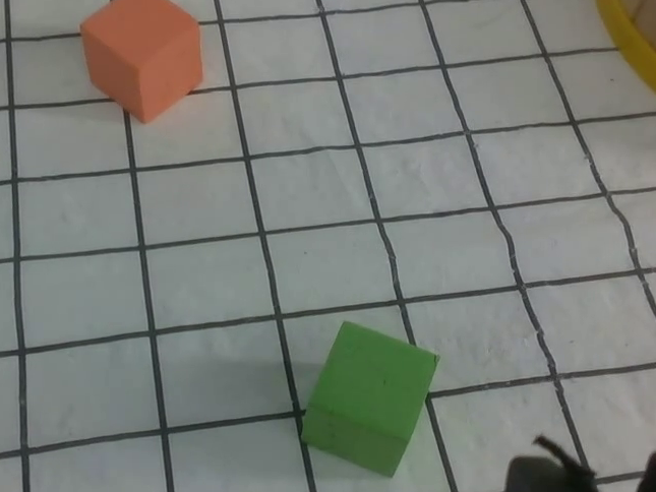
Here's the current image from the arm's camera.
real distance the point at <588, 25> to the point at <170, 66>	8 inches
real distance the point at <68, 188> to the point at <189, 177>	2 inches
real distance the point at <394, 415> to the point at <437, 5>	9 inches
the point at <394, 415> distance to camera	11 inches
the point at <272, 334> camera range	13 inches
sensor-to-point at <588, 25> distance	18 inches
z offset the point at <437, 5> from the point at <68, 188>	3 inches
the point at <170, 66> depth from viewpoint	15 inches
